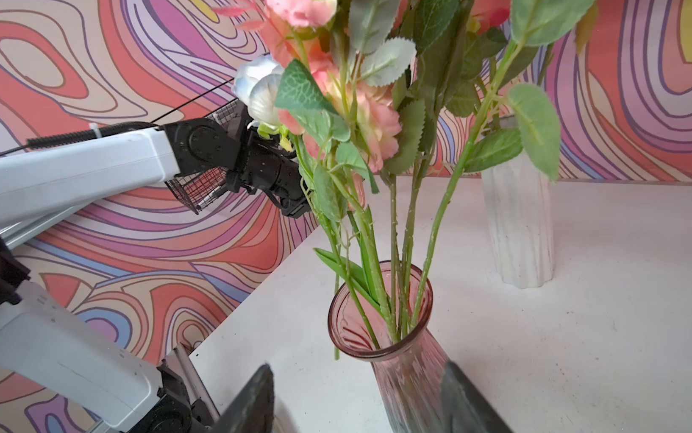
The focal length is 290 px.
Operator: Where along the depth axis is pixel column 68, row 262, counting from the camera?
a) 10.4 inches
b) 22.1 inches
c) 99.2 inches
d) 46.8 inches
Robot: b) 22.1 inches
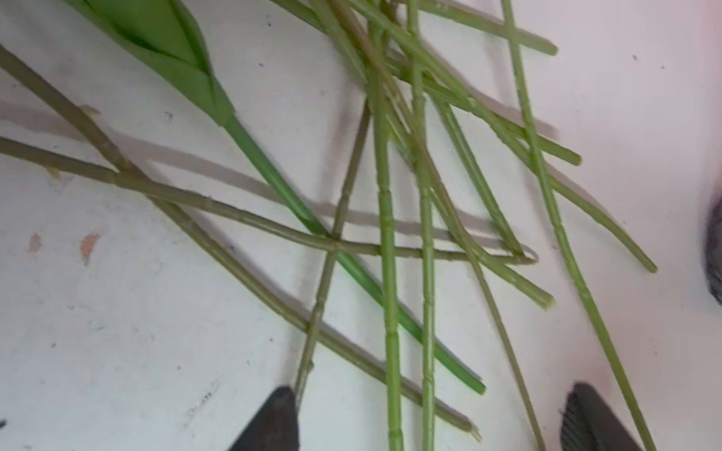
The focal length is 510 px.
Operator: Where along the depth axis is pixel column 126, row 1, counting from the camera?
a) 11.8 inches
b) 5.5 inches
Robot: b) 5.5 inches
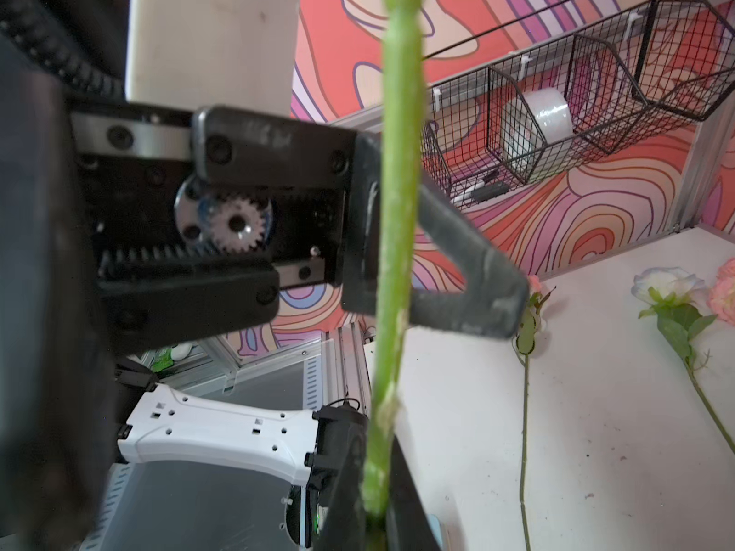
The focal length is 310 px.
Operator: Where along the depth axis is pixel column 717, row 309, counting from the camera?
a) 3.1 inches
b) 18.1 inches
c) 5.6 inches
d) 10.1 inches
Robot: b) 18.1 inches
